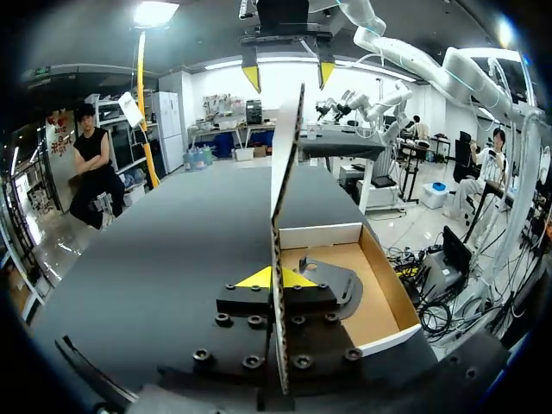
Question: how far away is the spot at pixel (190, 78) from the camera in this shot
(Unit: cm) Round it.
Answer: about 373 cm

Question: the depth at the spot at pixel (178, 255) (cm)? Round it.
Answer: about 28 cm

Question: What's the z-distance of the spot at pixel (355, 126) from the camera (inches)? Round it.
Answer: about 137 in

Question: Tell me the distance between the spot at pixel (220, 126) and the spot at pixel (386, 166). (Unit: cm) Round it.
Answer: about 386 cm

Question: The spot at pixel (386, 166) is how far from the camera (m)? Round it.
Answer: about 1.75 m

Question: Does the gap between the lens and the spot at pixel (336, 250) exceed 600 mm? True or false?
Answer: false

